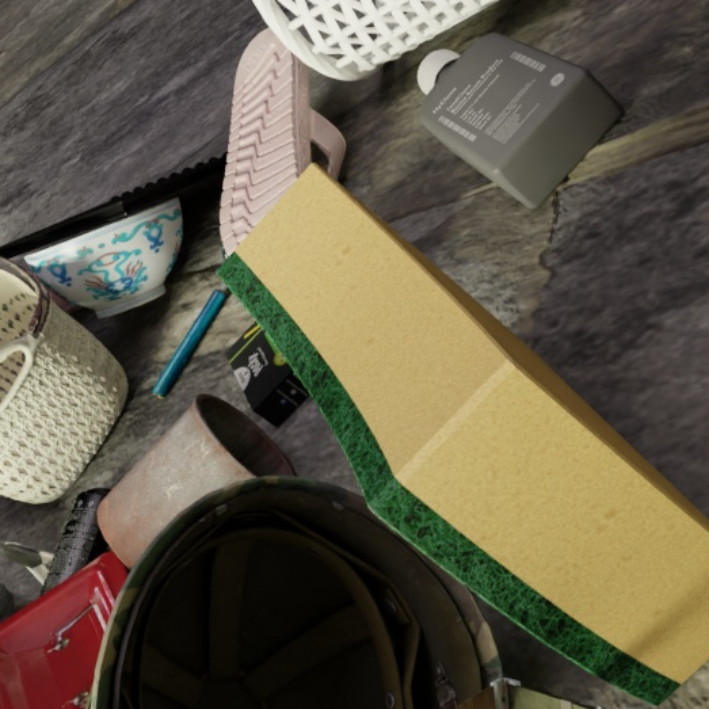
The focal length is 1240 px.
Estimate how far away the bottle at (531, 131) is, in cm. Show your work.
Edges: (427, 54), (573, 170)
Physical size across the line of sight ≈ 12.6 cm
Size in pixels = √((573 − 427)² + (170 − 54)²) = 186 px
Depth = focal length × physical size ÷ size in pixels = 1240 × 12.6 ÷ 186 = 84.0 cm
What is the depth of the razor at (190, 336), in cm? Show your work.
Edges: (223, 289), (156, 397)
Physical size across the line of sight ≈ 10.4 cm
Size in pixels = √((223 − 156)² + (397 − 289)²) = 127 px
Depth = focal length × physical size ÷ size in pixels = 1240 × 10.4 ÷ 127 = 101.5 cm
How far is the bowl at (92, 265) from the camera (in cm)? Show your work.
Edges: (23, 261), (180, 203)
Physical size across the line of sight ≈ 14.6 cm
Size in pixels = √((180 − 23)² + (261 − 203)²) = 167 px
Depth = focal length × physical size ÷ size in pixels = 1240 × 14.6 ÷ 167 = 108.4 cm
